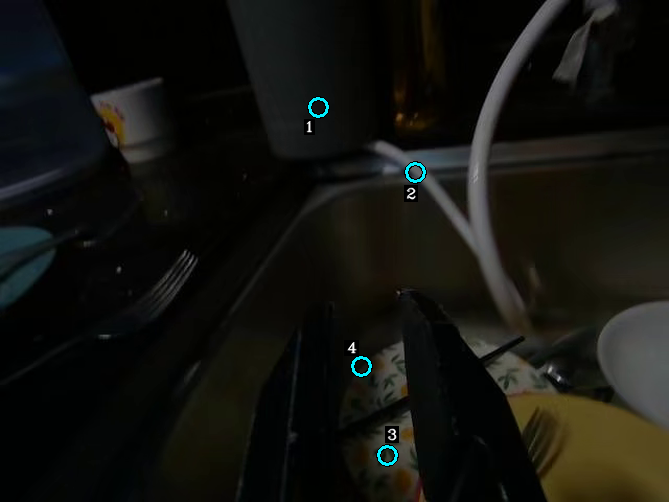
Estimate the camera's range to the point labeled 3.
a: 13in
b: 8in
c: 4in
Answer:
a
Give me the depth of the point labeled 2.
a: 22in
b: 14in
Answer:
b
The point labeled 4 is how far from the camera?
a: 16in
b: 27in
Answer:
a
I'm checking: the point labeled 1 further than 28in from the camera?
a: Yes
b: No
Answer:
b
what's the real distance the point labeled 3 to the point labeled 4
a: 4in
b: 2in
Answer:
a
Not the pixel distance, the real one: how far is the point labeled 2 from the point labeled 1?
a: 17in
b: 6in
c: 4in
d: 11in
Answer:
c
